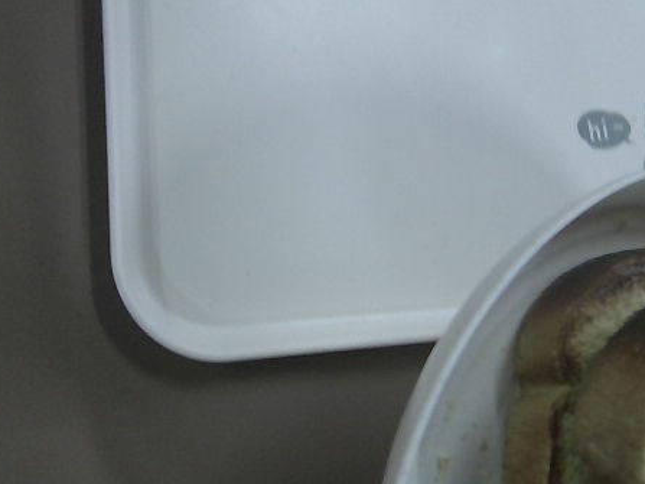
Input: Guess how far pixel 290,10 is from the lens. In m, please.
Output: Somewhere near 0.250 meters.
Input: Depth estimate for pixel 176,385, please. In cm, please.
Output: 22.9 centimeters.
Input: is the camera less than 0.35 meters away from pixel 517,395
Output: Yep
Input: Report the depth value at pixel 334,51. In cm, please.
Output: That's 25.4 centimeters.
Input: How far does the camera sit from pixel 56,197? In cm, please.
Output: Its depth is about 22.2 centimeters.
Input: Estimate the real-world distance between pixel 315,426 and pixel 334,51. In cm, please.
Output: 14.0 centimeters
